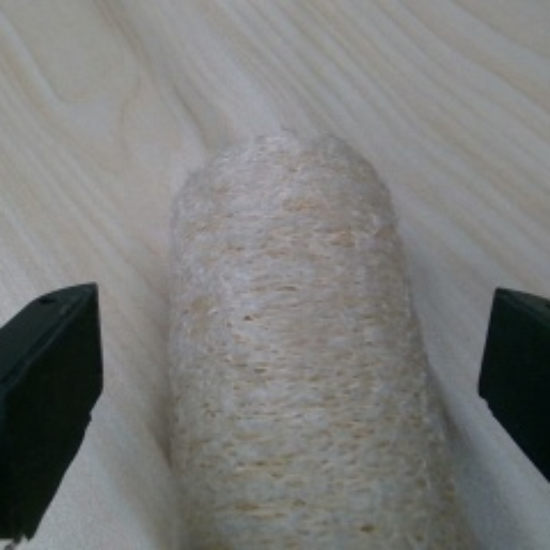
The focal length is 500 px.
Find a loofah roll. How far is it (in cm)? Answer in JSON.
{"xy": [312, 461], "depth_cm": 6.8}
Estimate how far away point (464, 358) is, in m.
0.12
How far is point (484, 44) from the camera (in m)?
0.16
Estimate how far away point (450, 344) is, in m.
0.12
